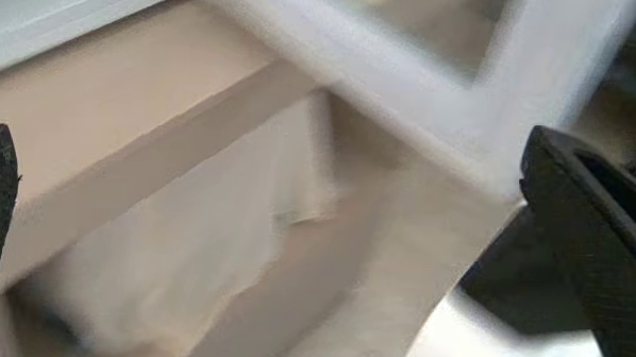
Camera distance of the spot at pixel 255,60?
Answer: The camera's distance to the spot at pixel 255,60 comes out to 71.0 centimeters.
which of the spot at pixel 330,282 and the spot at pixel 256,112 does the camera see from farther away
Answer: For the spot at pixel 330,282 versus the spot at pixel 256,112, the deeper object is the spot at pixel 330,282.
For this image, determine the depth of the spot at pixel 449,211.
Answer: From the lens, the spot at pixel 449,211 is about 193.0 centimeters away.
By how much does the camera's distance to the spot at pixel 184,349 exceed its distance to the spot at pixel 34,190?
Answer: The spot at pixel 184,349 sits deeper in the scene than the spot at pixel 34,190, by 47.0 centimeters.
